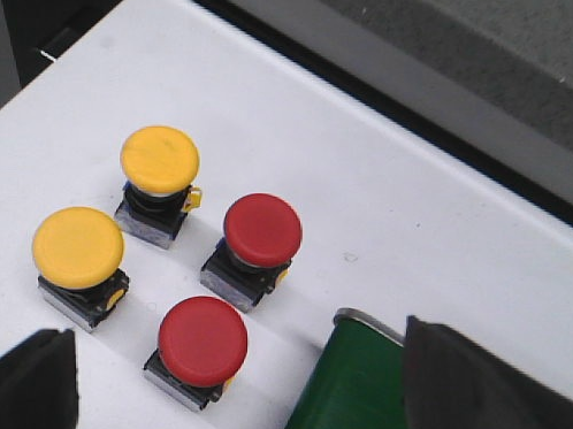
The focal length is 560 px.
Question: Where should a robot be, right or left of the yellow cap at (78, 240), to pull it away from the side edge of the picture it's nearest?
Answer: Right

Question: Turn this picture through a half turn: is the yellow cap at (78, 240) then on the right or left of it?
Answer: Right

